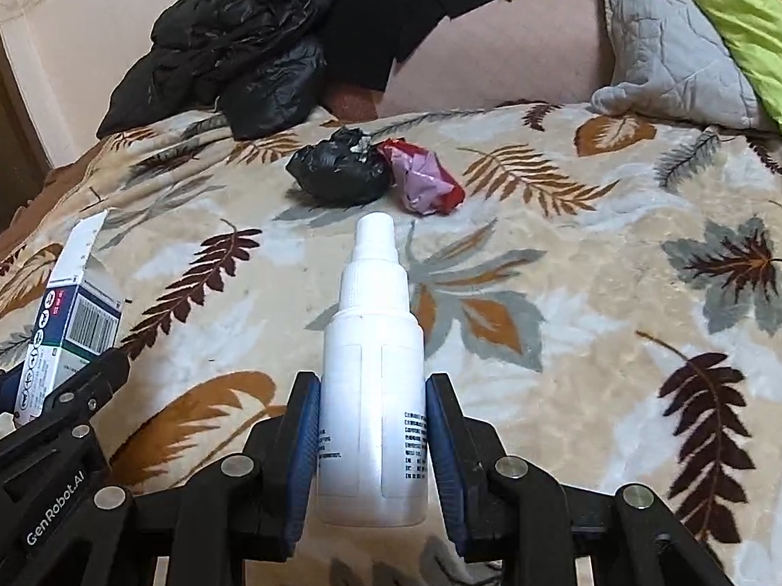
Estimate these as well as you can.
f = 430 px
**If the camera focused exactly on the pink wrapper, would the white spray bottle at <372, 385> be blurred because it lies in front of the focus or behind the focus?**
In front of the focus.

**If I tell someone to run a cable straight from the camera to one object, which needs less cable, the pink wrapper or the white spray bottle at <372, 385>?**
The white spray bottle.

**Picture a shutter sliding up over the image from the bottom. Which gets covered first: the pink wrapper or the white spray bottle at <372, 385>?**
The white spray bottle.

